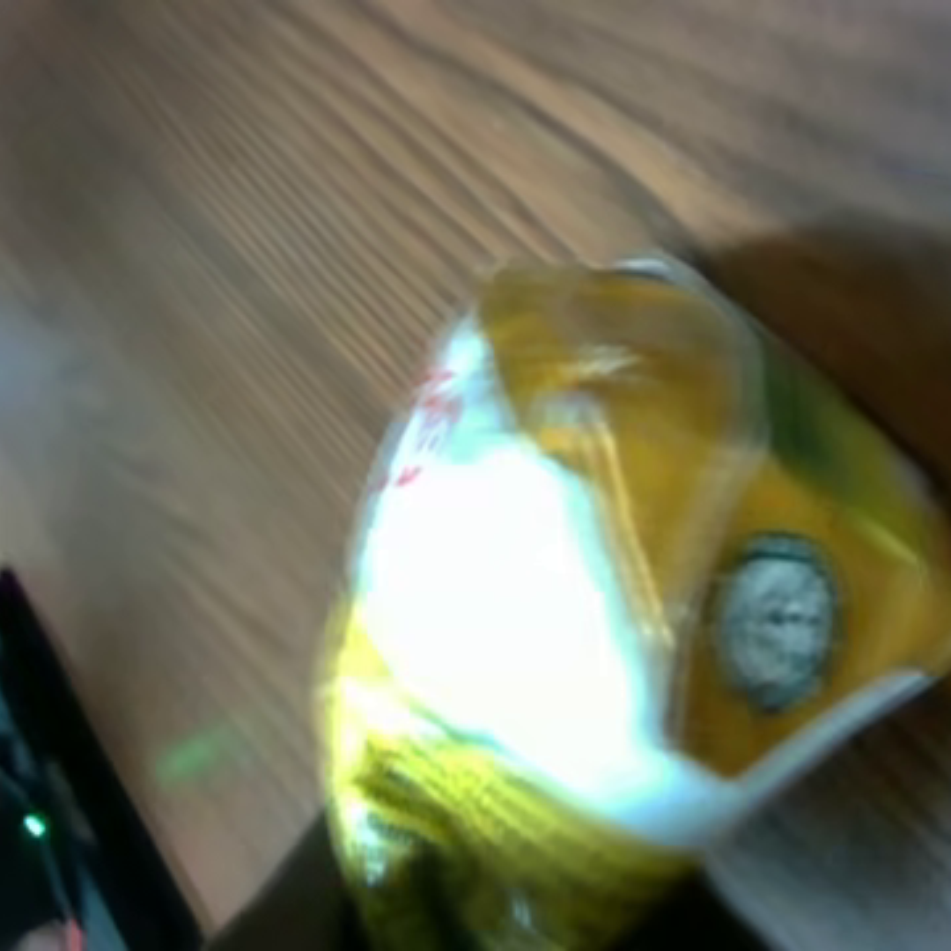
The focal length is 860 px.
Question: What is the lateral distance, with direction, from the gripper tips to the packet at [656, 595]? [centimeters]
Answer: Right: 1.4 centimeters.

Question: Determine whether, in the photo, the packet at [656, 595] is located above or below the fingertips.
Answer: Above.

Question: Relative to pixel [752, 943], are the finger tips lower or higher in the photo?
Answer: Higher.

